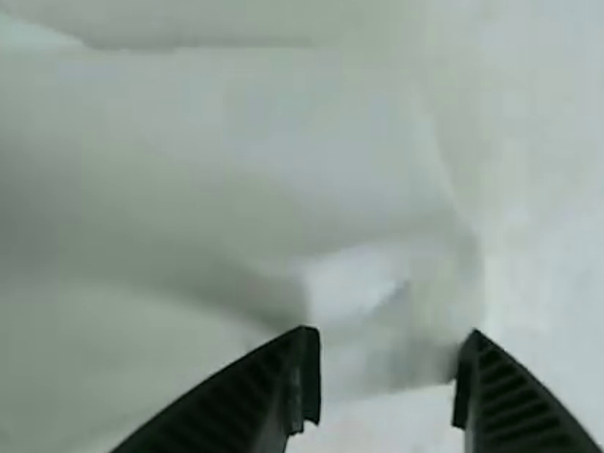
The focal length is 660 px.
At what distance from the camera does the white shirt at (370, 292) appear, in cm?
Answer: 12.7 cm.
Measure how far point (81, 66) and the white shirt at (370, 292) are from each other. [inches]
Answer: 2.5 in.
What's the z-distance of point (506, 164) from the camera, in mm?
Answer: 113 mm.
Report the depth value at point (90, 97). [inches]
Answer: 4.6 in.
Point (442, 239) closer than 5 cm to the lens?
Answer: No.
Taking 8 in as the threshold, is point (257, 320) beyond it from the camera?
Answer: No.
